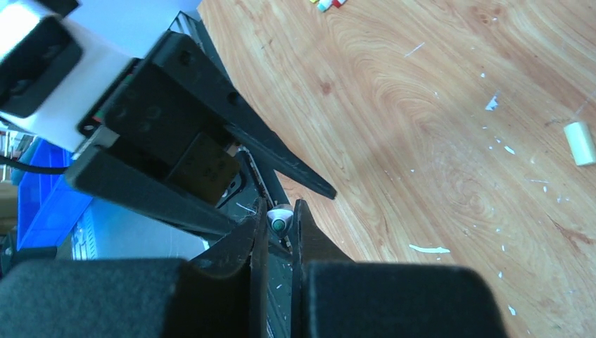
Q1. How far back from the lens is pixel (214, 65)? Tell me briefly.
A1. 6in or so.

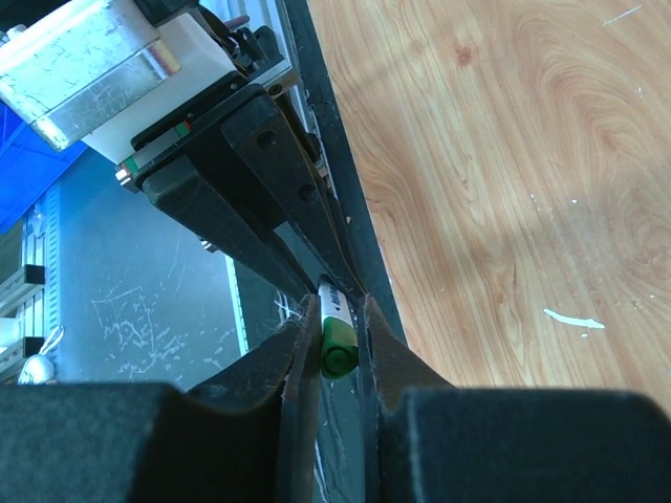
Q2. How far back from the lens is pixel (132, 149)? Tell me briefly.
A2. 7in or so.

